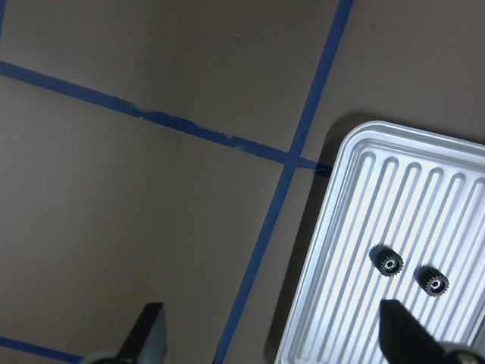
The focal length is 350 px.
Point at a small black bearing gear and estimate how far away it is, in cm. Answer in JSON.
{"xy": [388, 262], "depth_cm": 30.2}
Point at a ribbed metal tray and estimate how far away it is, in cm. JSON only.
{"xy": [406, 189], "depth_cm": 29.3}
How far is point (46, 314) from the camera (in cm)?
31.3
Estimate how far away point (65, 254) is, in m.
0.299
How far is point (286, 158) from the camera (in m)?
0.284
